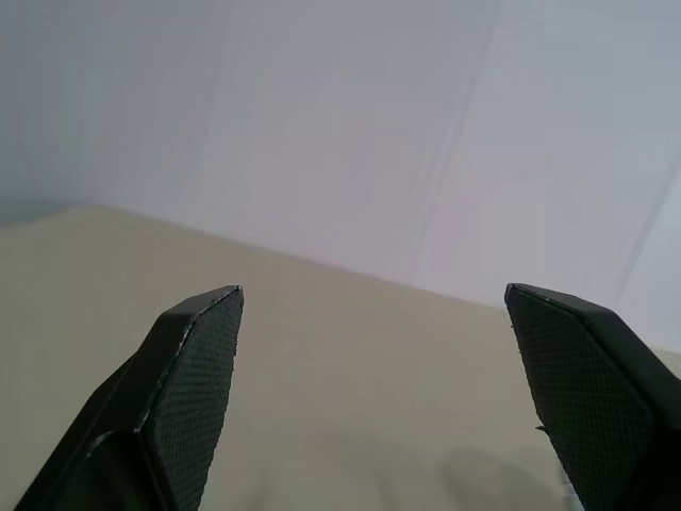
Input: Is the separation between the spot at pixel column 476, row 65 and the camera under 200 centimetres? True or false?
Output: true
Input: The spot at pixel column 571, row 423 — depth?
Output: The spot at pixel column 571, row 423 sits about 7.6 centimetres away.
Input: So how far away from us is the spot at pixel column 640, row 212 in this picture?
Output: Somewhere near 75.4 centimetres.
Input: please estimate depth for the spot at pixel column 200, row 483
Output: Looks like 7.4 centimetres.
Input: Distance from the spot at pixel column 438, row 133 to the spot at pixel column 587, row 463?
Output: About 70.1 centimetres, straight-line.
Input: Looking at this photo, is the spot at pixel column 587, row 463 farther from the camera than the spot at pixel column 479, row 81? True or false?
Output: false
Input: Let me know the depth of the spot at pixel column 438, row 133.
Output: 71.6 centimetres.
